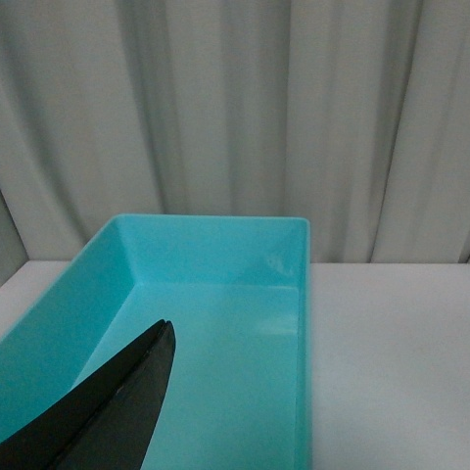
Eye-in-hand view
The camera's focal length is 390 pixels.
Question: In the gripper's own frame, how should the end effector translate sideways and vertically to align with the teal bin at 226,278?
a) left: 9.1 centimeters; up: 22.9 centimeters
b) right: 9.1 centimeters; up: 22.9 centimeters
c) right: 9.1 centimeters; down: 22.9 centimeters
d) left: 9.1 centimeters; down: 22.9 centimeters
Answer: d)

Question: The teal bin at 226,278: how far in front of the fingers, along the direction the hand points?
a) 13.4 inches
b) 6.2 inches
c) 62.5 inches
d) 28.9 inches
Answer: a)

